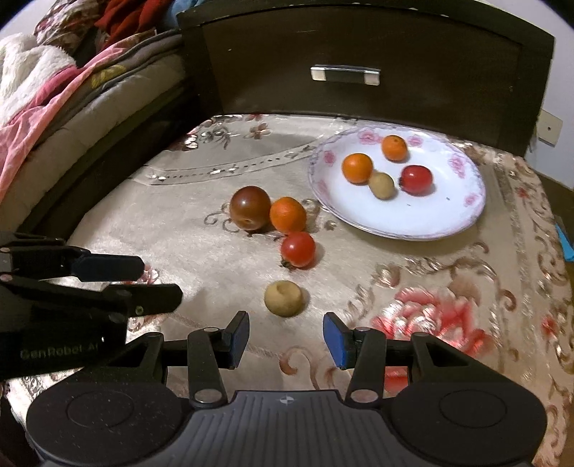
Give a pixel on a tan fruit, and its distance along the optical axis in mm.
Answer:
[284, 298], 190 mm

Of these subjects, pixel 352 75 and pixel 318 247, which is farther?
pixel 352 75

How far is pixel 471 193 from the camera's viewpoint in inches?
8.31

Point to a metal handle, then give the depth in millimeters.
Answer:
(345, 74), 279 millimeters

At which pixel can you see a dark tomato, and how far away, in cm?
[250, 207], 23.5 cm

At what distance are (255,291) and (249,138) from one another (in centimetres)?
25.4

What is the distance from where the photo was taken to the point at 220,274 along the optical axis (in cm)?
23.4

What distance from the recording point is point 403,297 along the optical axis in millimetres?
192

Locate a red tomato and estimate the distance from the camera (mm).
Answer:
(298, 249), 214 mm

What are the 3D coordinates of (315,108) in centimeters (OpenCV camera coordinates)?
(4.0, -21.5, 35.2)

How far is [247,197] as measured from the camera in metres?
0.24

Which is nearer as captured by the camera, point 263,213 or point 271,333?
point 271,333

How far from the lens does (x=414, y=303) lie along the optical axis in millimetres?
187

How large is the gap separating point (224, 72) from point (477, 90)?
37.4 cm

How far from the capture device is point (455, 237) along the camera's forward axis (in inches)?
8.42

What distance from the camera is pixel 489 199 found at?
9.14 inches

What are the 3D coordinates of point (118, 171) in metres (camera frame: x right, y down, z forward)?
(-0.255, -0.122, 0.326)

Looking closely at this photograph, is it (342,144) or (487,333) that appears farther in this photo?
(342,144)

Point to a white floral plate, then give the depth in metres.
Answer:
(463,216), 0.199 metres

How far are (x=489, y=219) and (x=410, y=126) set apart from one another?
0.570 feet

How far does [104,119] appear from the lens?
0.28 metres

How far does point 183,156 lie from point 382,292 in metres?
0.34
